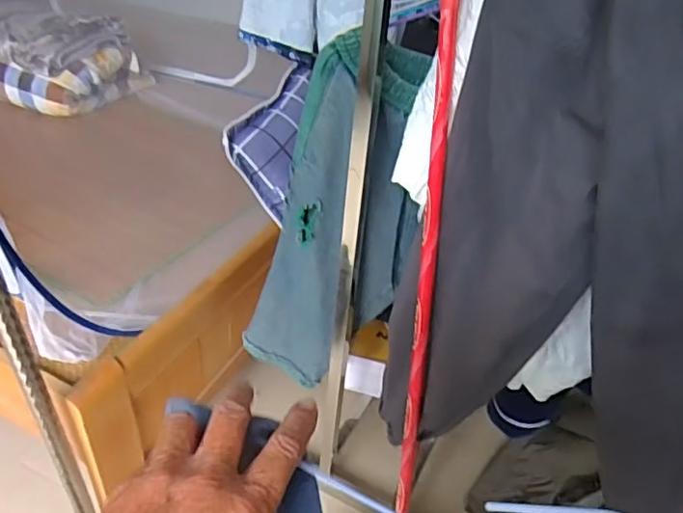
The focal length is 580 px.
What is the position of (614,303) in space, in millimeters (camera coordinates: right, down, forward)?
(303, 52, 649)

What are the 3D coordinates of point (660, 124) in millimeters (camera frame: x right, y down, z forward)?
(304, -126, 557)

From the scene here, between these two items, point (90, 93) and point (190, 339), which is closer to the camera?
point (190, 339)

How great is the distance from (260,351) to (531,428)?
0.554 meters

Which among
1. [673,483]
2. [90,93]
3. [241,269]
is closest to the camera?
[673,483]

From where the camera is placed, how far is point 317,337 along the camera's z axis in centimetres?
107.0

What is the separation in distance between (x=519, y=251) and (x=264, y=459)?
479 millimetres

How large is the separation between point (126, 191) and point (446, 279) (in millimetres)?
974

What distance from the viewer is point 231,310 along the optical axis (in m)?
1.238

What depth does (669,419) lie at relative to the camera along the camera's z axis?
0.690 m

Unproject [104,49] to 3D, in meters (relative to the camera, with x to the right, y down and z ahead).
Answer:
(-0.686, -0.599, 1.690)

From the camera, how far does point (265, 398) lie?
4.705 feet

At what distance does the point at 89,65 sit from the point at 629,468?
163.3cm

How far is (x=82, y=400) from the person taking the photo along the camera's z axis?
906 millimetres

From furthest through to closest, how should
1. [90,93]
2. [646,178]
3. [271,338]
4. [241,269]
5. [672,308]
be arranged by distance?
[90,93], [241,269], [271,338], [672,308], [646,178]

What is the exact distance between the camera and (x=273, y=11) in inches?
44.05

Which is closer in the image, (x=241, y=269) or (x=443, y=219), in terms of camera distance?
(x=443, y=219)

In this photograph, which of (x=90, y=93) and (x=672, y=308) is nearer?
(x=672, y=308)

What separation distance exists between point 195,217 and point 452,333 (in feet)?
2.637

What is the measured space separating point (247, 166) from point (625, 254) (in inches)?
30.43

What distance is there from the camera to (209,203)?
4.685ft

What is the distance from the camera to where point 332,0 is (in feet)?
3.640

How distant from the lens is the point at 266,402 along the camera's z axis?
1434 mm
